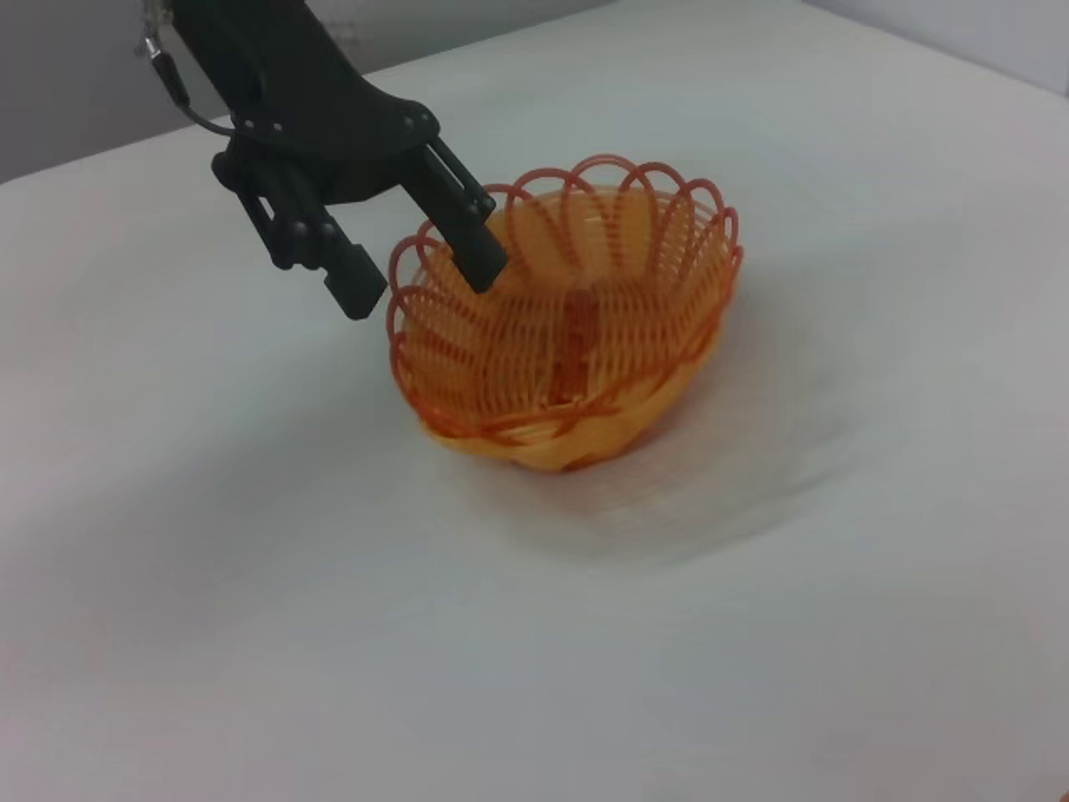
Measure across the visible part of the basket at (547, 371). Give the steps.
True size ≈ 14.0 cm
Opposite edges: (392, 358), (735, 277)
Apparent size = √((735 - 392)² + (358 - 277)²) = 352 px
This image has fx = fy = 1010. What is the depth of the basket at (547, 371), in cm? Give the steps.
Distance = focal length × true size / apparent size = 1010 × 14.0 / 352 = 40.2 cm
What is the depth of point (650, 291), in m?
0.42
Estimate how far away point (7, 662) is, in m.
0.34
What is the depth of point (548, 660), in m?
0.30
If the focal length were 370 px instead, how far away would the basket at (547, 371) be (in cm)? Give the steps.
Distance = focal length × true size / apparent size = 370 × 14.0 / 352 = 14.7 cm
